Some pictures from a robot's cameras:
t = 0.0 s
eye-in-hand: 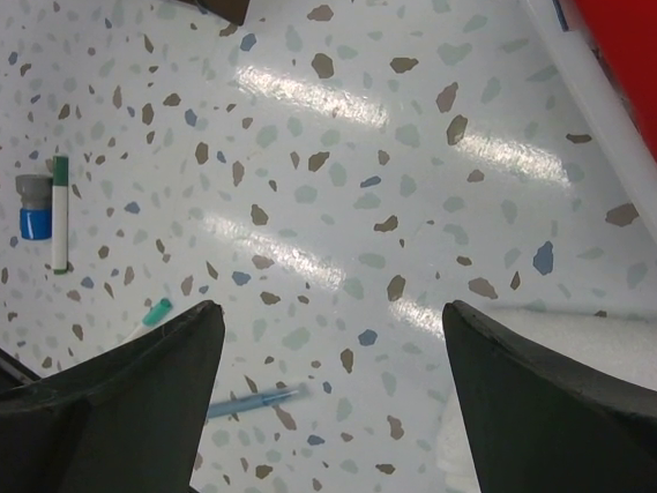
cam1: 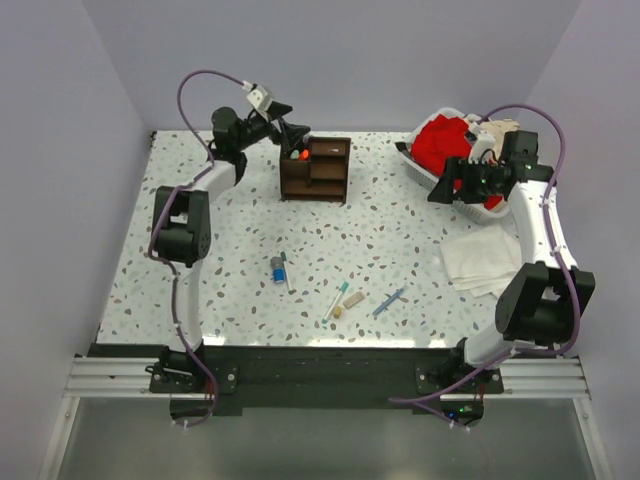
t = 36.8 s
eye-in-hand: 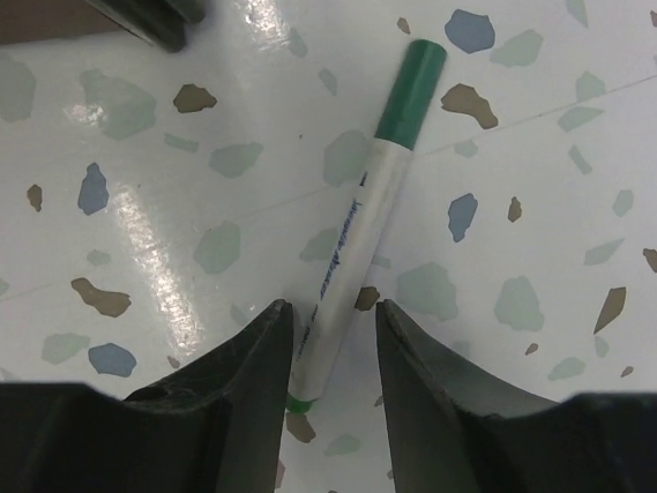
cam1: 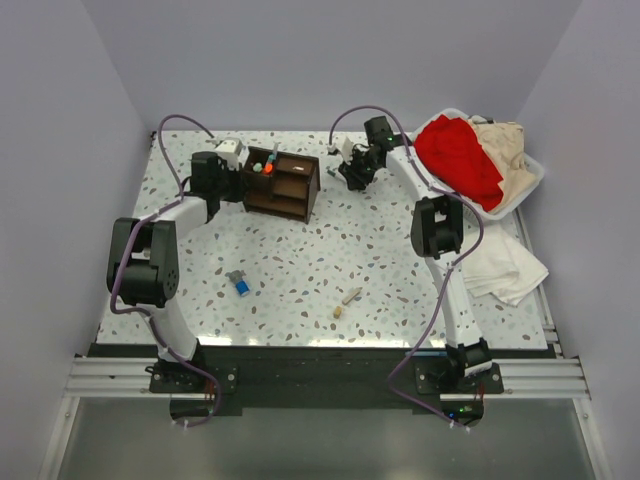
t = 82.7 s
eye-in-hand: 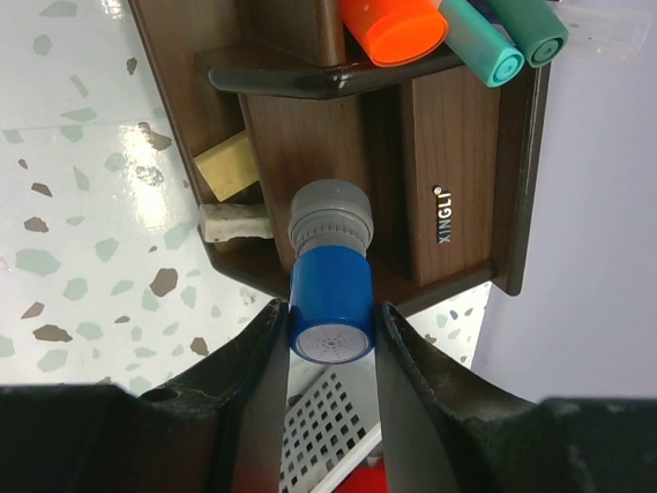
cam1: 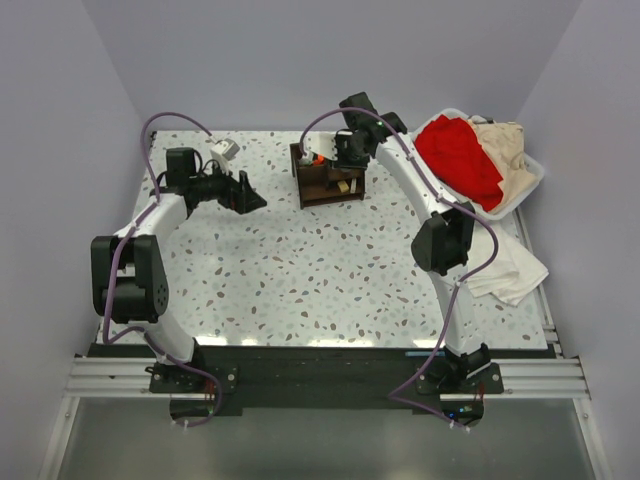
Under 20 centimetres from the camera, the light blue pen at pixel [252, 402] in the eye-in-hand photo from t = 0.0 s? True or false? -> False
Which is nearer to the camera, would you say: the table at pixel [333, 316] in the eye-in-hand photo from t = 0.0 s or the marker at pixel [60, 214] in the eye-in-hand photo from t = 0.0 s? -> table
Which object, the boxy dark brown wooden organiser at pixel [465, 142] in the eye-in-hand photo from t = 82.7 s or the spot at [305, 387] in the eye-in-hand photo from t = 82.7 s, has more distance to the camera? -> spot at [305, 387] in the eye-in-hand photo from t = 82.7 s
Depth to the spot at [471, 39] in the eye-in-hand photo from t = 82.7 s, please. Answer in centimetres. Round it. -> 13
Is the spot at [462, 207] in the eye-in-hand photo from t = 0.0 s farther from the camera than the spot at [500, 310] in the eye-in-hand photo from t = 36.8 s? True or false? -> True
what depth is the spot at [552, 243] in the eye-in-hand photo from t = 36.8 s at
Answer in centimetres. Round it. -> 15
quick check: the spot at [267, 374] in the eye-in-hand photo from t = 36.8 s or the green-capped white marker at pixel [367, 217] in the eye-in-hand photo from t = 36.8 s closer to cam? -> spot at [267, 374] in the eye-in-hand photo from t = 36.8 s
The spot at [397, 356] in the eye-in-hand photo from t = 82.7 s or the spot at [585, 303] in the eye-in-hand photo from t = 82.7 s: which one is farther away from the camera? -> spot at [585, 303] in the eye-in-hand photo from t = 82.7 s
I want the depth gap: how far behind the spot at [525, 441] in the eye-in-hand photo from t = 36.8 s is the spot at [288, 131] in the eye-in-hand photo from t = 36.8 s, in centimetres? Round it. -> 10
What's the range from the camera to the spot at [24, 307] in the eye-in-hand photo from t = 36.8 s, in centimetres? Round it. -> 15
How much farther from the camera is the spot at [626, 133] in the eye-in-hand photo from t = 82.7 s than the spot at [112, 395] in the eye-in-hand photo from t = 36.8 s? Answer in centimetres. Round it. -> 16
